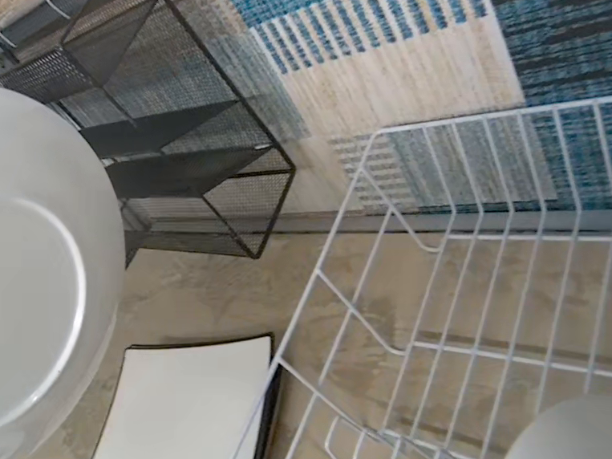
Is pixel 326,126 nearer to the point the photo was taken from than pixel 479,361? No
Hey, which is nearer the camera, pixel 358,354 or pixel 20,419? Pixel 20,419
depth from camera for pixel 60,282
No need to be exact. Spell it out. Nine inches
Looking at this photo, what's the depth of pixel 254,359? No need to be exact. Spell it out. Twenty-two inches
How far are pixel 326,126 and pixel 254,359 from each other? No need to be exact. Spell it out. Ten inches
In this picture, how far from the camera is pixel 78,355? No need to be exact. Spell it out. Ten inches
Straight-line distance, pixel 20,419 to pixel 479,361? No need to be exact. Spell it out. Fifteen inches
